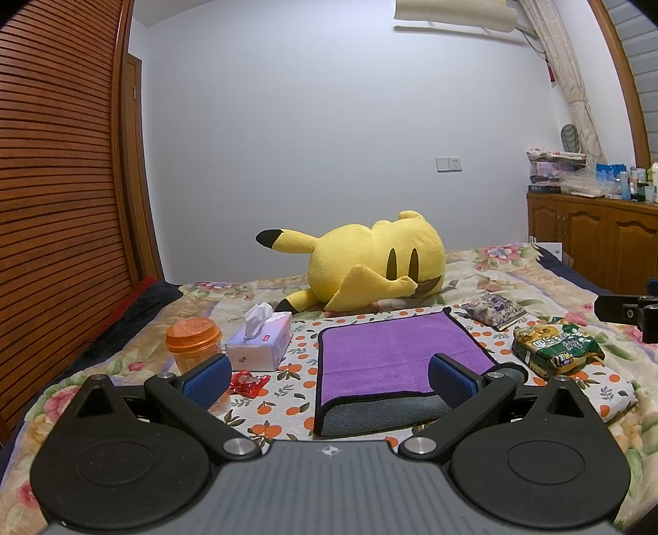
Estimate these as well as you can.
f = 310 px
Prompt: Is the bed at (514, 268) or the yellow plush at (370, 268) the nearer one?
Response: The yellow plush is nearer.

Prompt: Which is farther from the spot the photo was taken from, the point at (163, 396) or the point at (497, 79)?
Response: Farther: the point at (497, 79)

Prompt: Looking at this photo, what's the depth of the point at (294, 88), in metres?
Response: Approximately 1.59 metres.

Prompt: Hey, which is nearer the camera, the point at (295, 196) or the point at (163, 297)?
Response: Going with the point at (163, 297).

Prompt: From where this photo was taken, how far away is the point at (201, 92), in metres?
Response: It's 1.57 metres away.

